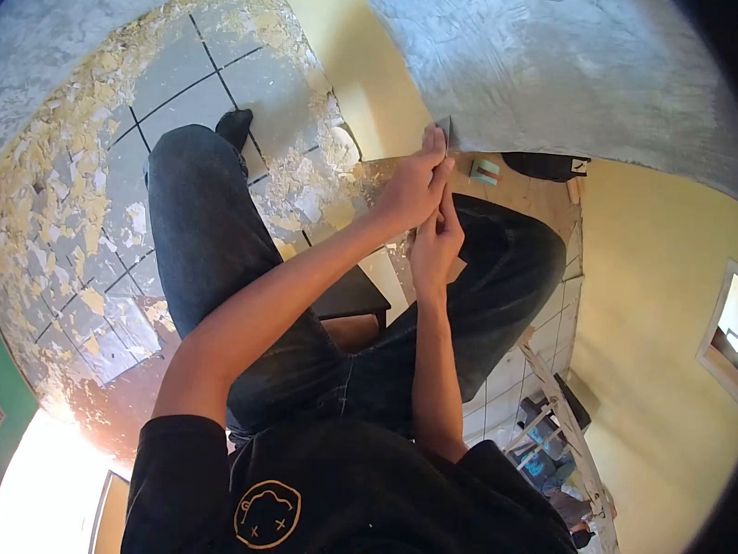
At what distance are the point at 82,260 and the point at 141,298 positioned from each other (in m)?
0.269

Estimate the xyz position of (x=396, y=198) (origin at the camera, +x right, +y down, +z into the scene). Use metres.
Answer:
(0.032, -0.087, 0.309)

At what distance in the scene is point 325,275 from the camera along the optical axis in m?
0.296

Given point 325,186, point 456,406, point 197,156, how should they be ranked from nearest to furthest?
point 197,156 < point 456,406 < point 325,186

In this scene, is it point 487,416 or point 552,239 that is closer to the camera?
point 552,239

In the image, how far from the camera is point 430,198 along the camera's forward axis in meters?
0.320

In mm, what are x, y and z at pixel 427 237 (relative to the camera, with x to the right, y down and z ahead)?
(71, -47, 338)

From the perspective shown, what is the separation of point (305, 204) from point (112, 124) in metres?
0.670

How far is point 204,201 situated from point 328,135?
59.7 centimetres

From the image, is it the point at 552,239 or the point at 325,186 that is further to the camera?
the point at 325,186

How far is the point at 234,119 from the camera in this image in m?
0.598

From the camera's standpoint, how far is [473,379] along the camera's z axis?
1.419 ft

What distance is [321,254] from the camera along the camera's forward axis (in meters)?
0.290

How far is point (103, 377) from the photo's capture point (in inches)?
28.36

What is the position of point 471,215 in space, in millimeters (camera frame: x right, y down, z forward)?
(207, -123, 537)

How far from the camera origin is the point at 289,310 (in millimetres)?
277

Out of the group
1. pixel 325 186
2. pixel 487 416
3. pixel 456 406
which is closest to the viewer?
pixel 456 406

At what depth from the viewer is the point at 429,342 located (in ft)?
1.161

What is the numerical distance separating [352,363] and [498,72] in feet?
1.433

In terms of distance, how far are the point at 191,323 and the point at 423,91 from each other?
414 mm

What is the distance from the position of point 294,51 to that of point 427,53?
540mm

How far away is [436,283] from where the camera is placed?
34.4 cm
